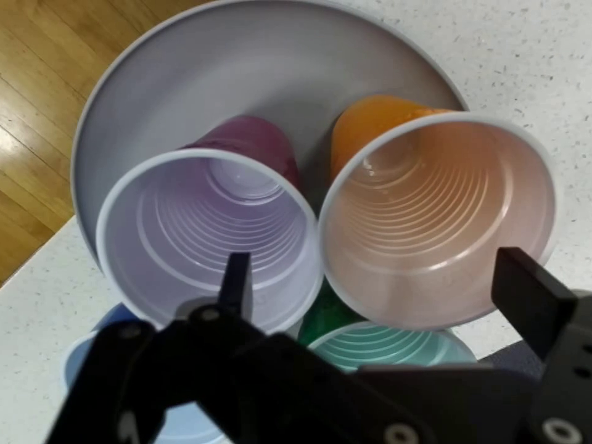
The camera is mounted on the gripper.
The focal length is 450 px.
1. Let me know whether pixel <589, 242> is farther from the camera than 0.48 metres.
No
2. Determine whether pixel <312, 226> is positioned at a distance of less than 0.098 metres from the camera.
No
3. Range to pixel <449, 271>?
0.208 metres
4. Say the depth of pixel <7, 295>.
0.356 metres
